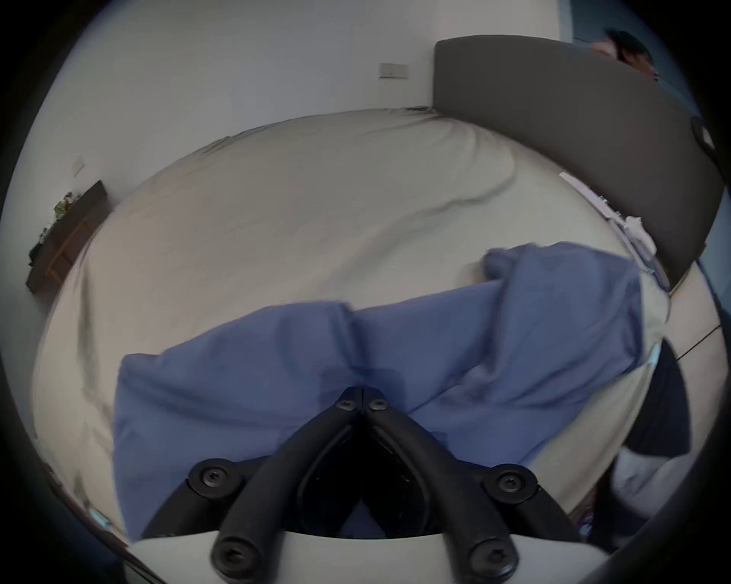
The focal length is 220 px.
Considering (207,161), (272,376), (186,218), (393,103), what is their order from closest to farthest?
(272,376)
(186,218)
(207,161)
(393,103)

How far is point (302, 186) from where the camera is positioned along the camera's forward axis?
298mm

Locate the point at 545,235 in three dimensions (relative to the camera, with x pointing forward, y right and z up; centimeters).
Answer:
(21.1, 23.2, 7.4)

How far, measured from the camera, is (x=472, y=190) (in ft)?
0.893

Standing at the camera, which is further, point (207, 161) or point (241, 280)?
point (207, 161)

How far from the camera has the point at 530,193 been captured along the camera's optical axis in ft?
0.913

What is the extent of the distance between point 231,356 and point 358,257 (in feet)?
0.441

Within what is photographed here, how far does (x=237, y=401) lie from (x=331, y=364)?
0.066 metres

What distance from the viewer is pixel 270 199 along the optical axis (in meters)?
0.284

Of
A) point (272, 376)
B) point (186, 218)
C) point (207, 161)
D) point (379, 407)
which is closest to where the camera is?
point (379, 407)

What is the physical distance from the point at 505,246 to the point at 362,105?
128.7cm

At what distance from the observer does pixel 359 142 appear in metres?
0.437

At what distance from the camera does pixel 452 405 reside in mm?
121

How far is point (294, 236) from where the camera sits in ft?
0.730

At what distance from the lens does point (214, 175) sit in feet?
1.417

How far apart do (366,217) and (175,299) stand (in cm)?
23.7

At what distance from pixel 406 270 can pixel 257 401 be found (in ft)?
0.505

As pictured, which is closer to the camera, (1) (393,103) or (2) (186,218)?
(2) (186,218)

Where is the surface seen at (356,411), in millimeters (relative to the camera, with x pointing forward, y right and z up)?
(83, -4, -50)

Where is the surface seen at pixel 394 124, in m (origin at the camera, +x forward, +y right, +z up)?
(0.580, 0.096, 0.567)

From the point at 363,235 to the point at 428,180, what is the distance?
16.3 centimetres

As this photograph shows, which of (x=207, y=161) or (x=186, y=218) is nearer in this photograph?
(x=186, y=218)

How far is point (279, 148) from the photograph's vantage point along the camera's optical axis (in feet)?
1.592
